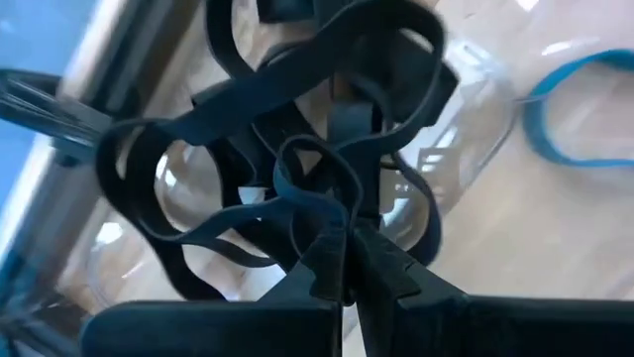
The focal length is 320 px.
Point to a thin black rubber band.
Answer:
(336, 220)

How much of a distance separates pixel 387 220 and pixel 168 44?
13.5cm

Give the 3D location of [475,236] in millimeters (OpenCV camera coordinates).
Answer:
(79, 28, 161)

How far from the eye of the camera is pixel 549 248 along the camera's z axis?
15.8 cm

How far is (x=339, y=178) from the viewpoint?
4.85 inches

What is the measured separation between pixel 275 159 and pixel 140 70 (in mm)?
79

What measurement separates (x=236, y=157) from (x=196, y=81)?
0.05 metres

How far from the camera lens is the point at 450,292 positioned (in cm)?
6.2

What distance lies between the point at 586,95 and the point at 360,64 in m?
0.11

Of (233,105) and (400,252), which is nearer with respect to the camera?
(400,252)

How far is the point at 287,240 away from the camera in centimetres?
13.1

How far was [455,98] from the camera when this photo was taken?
149mm

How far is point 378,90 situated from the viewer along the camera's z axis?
0.13 m

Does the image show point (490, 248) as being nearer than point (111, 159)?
No

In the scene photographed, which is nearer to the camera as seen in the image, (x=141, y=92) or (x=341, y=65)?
(x=341, y=65)

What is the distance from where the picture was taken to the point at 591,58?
0.450ft

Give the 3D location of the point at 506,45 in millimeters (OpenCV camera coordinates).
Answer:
(85, -61, 144)

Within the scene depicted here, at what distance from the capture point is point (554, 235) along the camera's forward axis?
0.515 ft
